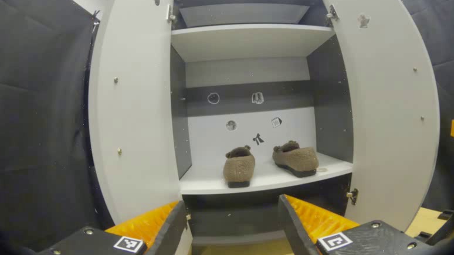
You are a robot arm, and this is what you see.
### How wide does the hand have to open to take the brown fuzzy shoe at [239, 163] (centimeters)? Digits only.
7.4

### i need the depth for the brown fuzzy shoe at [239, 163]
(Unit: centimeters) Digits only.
43.2

